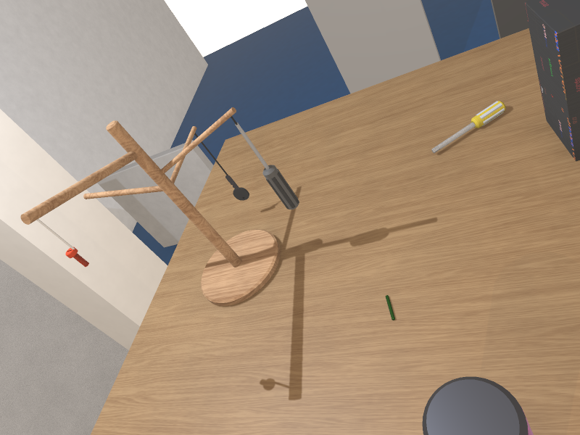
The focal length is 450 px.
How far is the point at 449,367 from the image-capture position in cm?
45.2

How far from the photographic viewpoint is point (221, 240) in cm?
67.8

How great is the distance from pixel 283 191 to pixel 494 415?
0.353 metres

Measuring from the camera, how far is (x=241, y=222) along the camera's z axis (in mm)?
813

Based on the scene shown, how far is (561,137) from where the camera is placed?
1.865 feet

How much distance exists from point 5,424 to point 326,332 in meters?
0.730

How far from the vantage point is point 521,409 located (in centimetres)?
28.9

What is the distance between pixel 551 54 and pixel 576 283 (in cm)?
24.4

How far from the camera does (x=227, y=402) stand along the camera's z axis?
1.830 feet

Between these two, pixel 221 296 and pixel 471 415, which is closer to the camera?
pixel 471 415

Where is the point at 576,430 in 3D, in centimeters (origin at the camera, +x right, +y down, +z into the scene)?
(23.3, 17.3, 36.7)

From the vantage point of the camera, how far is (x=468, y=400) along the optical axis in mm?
305

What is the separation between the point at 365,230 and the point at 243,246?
209 mm

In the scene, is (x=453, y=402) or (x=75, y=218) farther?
(x=75, y=218)

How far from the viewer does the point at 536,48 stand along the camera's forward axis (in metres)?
0.531

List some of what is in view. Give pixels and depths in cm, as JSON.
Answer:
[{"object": "key", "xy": [238, 191], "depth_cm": 76.6}, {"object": "screwdriver", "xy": [476, 122], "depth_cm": 66.0}]

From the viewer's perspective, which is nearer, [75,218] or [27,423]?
[27,423]

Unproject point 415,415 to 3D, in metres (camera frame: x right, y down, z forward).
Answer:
(0.122, 0.192, 0.436)
